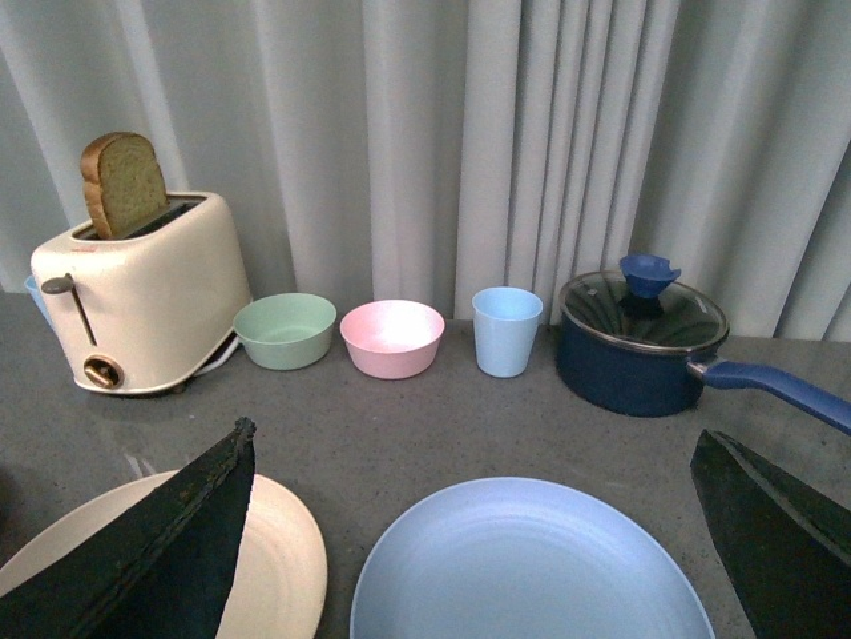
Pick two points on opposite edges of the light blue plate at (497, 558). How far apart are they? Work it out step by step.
Physical size ≈ 20.7 cm
Opposite edges: (368, 558), (670, 558)
Size in the image = 670 - 368 = 302 px
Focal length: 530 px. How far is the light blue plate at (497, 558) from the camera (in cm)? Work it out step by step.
Distance from the camera = focal length · physical size / size in the image = 530 · 20.7 / 302 = 36.3 cm
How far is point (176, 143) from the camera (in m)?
0.605
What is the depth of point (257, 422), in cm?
51.9
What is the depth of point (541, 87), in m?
0.519
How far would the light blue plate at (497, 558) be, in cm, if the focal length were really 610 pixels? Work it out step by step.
Distance from the camera = focal length · physical size / size in the image = 610 · 20.7 / 302 = 41.8 cm
